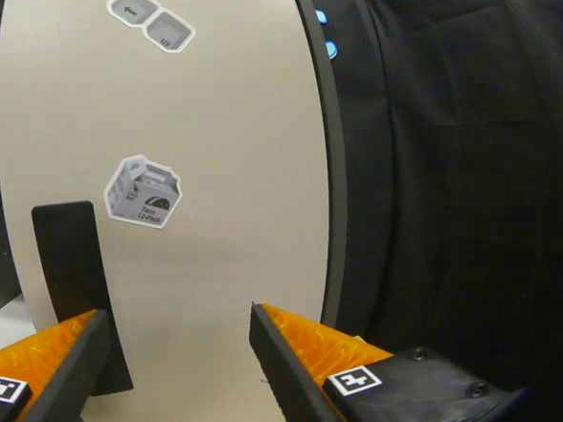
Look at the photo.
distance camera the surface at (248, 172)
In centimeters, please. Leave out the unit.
24.1

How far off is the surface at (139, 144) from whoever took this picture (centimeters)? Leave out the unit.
19.7

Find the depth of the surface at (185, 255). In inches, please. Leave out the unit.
9.1

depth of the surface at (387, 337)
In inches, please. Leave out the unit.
44.3

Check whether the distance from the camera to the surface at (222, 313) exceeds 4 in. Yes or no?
Yes.

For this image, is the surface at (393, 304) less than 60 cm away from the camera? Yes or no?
No.

